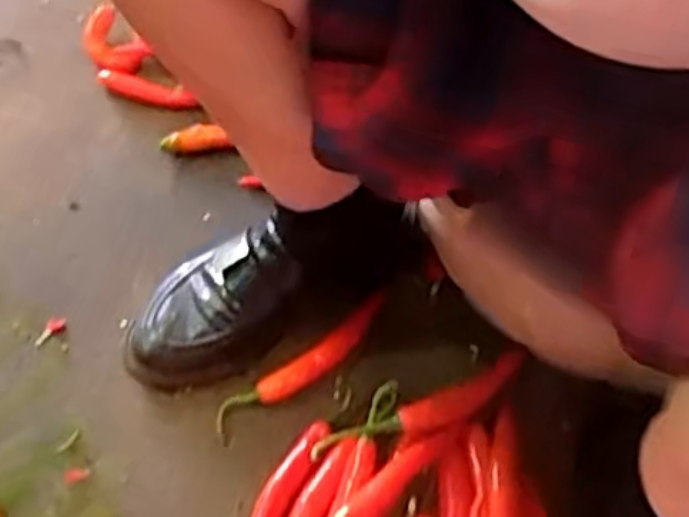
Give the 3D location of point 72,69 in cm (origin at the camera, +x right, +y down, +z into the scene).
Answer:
(-26.4, -18.3, 86.3)

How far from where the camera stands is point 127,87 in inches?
32.92

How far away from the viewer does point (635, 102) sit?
424 millimetres

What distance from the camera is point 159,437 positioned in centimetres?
65.0

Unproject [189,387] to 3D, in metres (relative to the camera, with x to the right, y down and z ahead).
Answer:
(-0.115, 0.096, 0.662)

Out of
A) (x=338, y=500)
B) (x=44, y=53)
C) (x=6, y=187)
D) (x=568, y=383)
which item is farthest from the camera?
(x=44, y=53)

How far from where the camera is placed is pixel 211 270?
67.8 cm

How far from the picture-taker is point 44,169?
0.790 meters

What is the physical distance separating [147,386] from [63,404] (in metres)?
0.062

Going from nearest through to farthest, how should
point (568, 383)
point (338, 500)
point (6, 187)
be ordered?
1. point (338, 500)
2. point (568, 383)
3. point (6, 187)

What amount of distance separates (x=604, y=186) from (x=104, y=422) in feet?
1.267

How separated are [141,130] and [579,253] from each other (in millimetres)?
447

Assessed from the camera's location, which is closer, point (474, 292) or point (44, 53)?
point (474, 292)

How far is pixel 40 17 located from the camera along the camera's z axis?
887mm

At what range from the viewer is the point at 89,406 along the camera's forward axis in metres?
0.647

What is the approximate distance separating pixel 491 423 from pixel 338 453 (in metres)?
0.115

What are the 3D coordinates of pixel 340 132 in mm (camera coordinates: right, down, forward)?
(-2, -56, 397)

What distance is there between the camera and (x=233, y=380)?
0.667 meters

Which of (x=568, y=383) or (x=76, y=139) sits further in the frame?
(x=76, y=139)

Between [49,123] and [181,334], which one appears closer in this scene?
[181,334]

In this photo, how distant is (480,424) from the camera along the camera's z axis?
0.640 meters

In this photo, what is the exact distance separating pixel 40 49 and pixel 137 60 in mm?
109

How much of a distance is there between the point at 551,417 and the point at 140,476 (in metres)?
0.302
